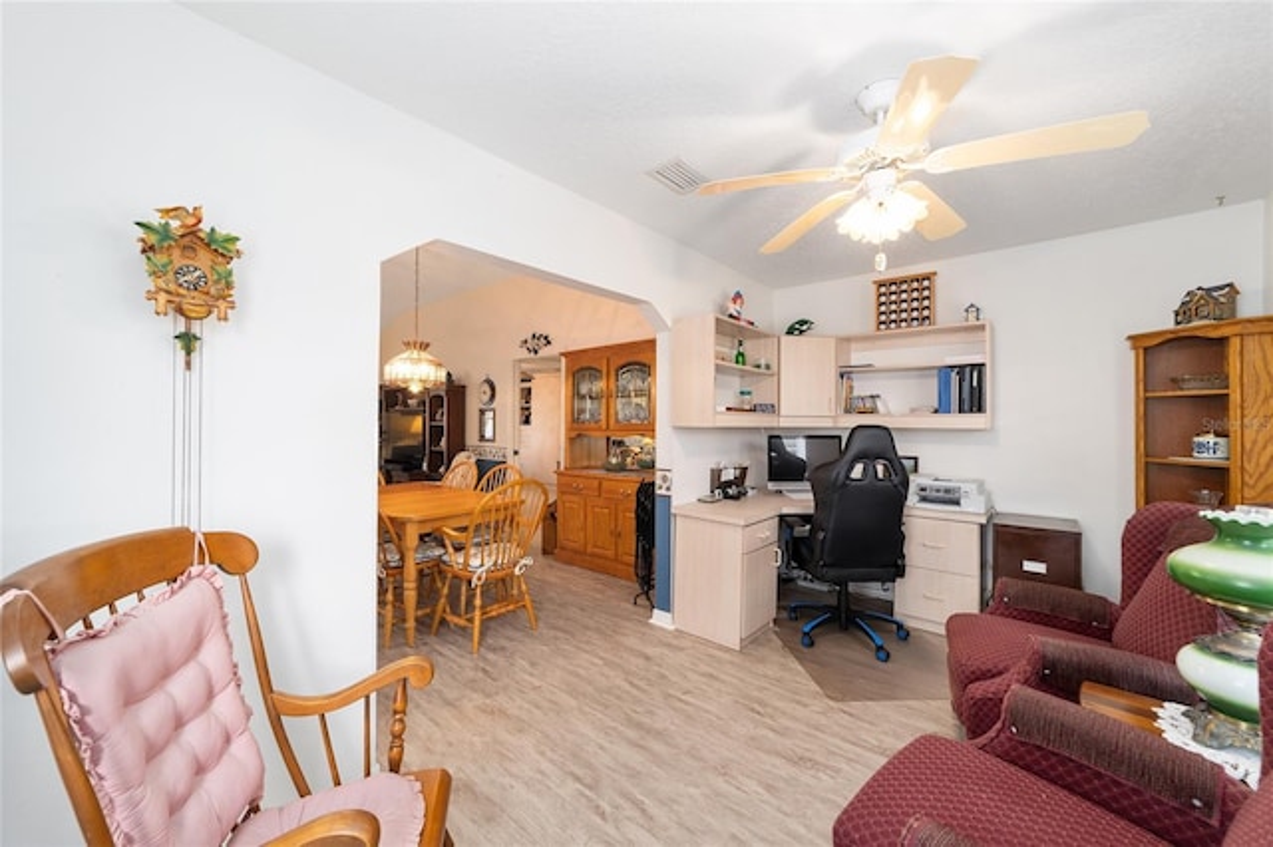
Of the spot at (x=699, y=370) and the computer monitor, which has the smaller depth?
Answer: The spot at (x=699, y=370)
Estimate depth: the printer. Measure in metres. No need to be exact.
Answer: Roughly 3.1 metres
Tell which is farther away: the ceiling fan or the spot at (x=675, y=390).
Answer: The spot at (x=675, y=390)
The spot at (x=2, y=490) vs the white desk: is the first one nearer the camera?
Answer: Yes
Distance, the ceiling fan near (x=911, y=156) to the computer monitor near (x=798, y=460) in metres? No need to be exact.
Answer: Roughly 2.2 metres
